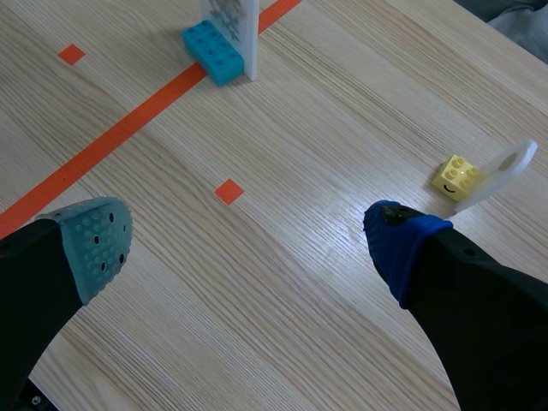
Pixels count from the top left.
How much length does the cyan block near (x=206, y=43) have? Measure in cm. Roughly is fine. Roughly 6 cm
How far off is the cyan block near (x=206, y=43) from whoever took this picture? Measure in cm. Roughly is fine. Roughly 34 cm
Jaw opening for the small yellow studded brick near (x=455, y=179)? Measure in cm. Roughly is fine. Roughly 4 cm
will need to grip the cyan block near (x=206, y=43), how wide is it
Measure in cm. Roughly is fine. Roughly 4 cm
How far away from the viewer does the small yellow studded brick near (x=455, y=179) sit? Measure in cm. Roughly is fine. Roughly 34 cm
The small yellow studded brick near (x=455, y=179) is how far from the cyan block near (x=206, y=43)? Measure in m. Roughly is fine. Roughly 0.29 m
